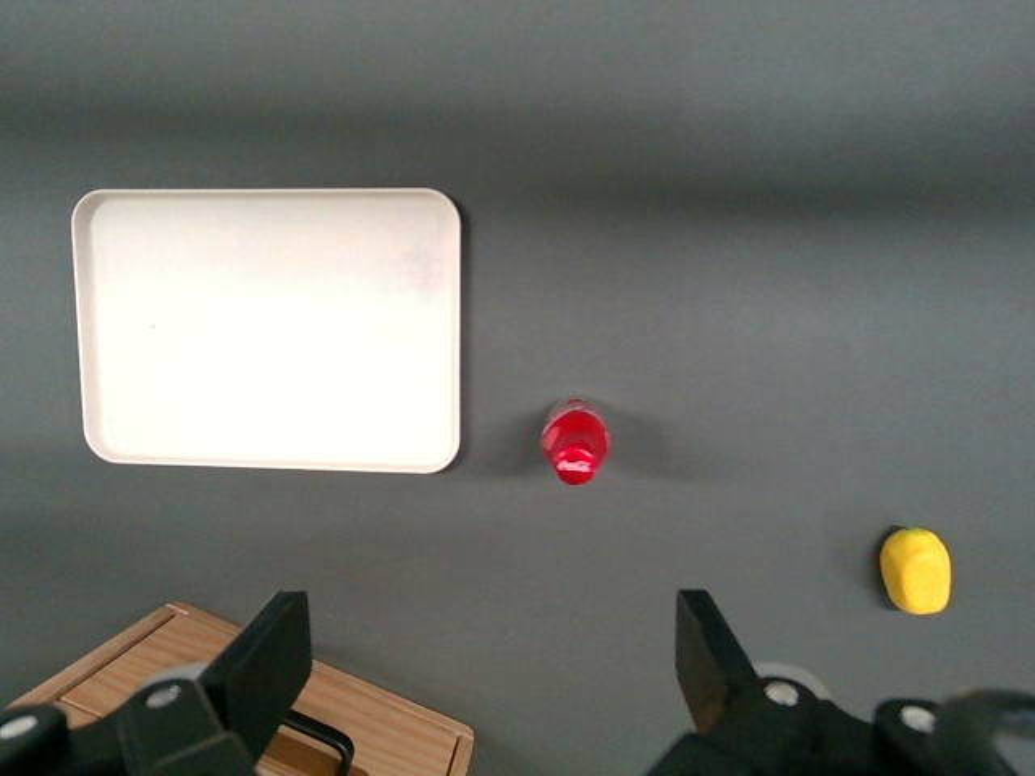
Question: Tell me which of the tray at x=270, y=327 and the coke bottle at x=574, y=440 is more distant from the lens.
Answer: the tray

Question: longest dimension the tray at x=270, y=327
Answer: 14.9 inches

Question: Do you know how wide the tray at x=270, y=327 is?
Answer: 10.5 inches

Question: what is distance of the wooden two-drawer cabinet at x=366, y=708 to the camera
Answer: 23.3 inches

